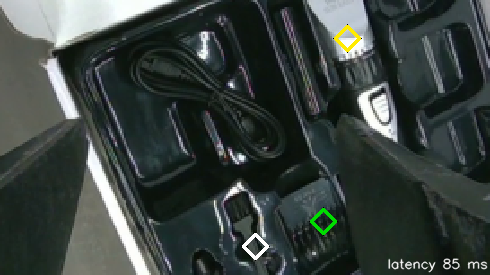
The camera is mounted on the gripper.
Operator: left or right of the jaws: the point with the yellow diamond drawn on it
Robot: right
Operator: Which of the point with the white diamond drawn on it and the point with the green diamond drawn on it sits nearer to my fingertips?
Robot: the point with the white diamond drawn on it
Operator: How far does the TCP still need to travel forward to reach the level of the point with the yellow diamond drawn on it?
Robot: about 11.8cm
